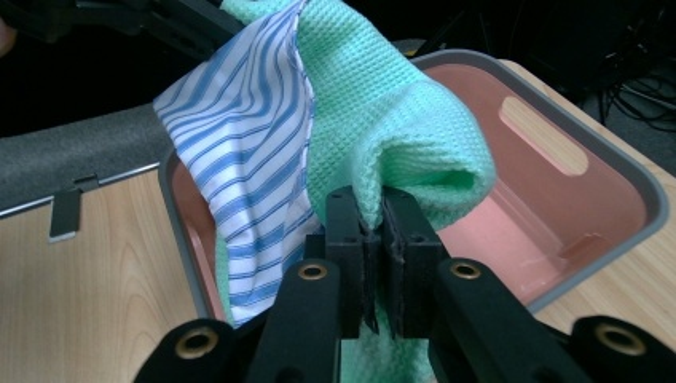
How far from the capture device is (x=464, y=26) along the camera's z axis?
4.222 ft

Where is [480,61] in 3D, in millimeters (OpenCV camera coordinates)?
(120, -108, 288)

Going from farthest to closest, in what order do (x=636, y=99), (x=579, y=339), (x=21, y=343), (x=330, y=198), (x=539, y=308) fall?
(x=636, y=99)
(x=21, y=343)
(x=539, y=308)
(x=330, y=198)
(x=579, y=339)

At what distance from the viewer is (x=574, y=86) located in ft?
4.368

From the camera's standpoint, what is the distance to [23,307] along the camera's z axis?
0.248 metres

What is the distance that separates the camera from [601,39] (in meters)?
1.176

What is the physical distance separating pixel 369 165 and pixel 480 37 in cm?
141.2

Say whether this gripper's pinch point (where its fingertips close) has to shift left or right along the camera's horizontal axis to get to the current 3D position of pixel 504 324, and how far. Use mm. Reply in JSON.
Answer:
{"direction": "right", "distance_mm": 18}

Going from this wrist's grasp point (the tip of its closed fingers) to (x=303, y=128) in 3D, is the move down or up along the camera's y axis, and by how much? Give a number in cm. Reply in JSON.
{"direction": "up", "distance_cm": 2.8}

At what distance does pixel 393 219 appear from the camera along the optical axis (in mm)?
88

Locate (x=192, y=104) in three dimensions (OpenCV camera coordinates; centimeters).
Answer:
(-5.8, -3.4, 13.7)

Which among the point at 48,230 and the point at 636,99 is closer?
the point at 48,230

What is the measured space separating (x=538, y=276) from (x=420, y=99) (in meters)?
0.213

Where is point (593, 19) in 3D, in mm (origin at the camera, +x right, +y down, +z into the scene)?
(857, -572, 1149)

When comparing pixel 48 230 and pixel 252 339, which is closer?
pixel 252 339

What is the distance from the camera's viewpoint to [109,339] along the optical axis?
0.236 metres

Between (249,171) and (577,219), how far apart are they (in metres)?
0.248

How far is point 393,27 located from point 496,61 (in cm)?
116.4

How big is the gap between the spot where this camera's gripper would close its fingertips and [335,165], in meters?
0.023

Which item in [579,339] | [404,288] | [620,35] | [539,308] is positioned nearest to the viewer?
[579,339]

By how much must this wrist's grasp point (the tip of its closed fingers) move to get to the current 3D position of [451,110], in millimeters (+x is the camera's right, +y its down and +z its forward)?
(29, -33, 1)

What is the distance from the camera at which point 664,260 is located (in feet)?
0.906

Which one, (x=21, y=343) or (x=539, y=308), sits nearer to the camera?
(x=539, y=308)

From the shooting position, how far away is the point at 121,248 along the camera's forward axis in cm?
27.6

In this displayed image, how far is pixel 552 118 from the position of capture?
254 millimetres

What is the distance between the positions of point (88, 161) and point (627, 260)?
1.442m

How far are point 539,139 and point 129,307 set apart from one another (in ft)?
1.088
